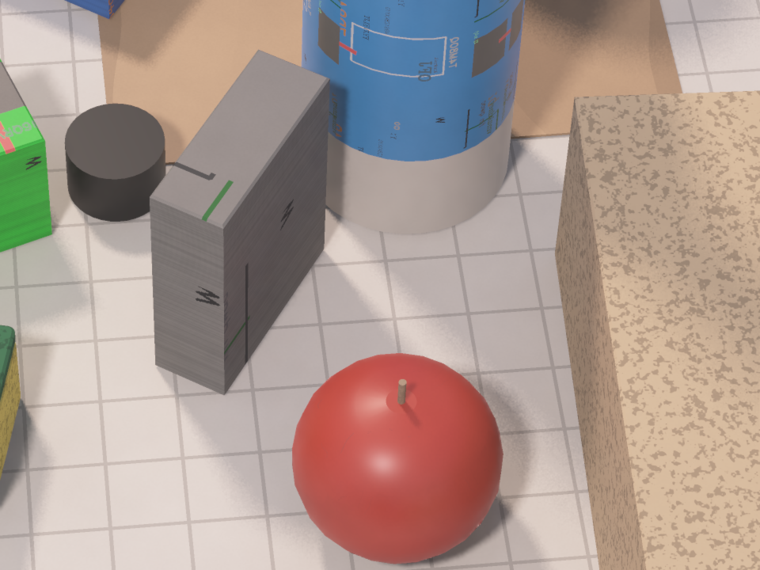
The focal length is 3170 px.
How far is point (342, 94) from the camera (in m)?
1.08
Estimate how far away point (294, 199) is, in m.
1.07
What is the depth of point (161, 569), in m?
1.04
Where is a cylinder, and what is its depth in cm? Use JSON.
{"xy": [114, 161], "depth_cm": 111.4}
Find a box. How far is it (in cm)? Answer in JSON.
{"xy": [239, 221], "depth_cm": 102.3}
